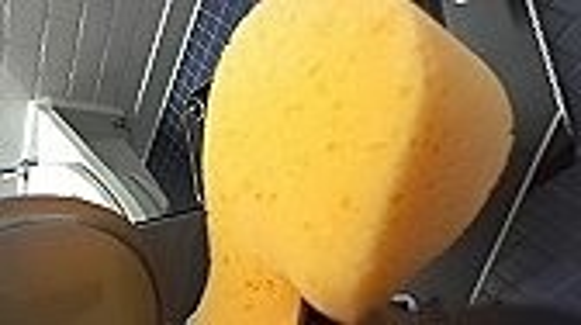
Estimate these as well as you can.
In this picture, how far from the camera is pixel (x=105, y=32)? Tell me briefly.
In this image, the depth of pixel (x=105, y=32) is roughly 86.3 centimeters.
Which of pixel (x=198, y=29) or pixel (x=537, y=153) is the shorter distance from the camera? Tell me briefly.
Between pixel (x=198, y=29) and pixel (x=537, y=153), the one more in the foreground is pixel (x=537, y=153).
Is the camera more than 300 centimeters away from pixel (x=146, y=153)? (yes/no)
no
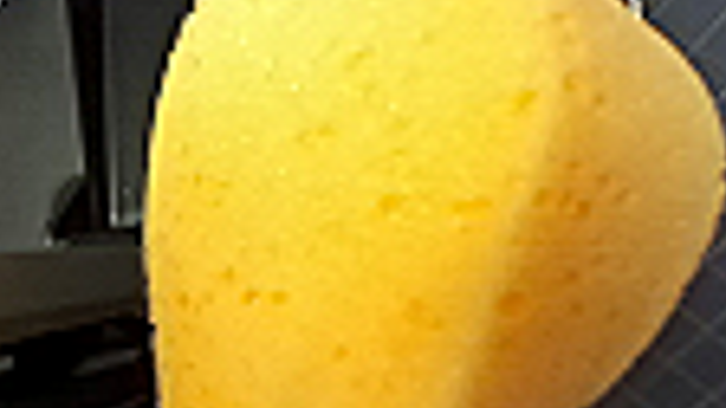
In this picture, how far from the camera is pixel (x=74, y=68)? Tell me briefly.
In this image, the depth of pixel (x=74, y=68) is roughly 47.0 centimeters.
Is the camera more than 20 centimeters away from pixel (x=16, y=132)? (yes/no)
yes
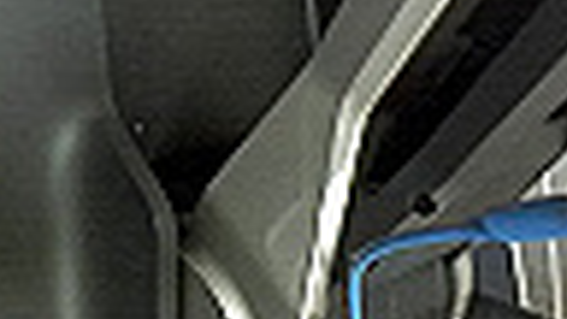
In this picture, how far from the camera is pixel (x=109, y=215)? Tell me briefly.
In this image, the depth of pixel (x=109, y=215) is roughly 23.2 centimeters.
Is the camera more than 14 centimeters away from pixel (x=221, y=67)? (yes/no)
yes
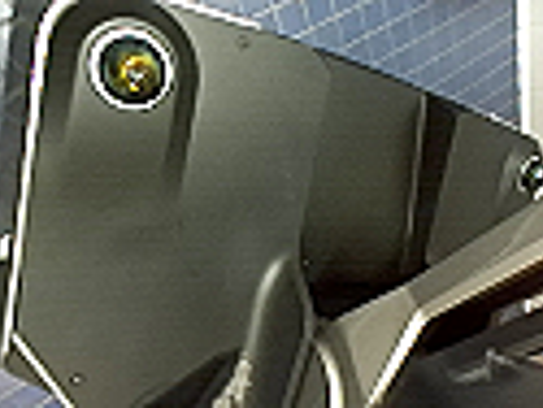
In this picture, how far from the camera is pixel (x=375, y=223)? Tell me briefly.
In this image, the depth of pixel (x=375, y=223) is roughly 45.9 centimeters.
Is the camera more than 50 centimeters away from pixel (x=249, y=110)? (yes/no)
no
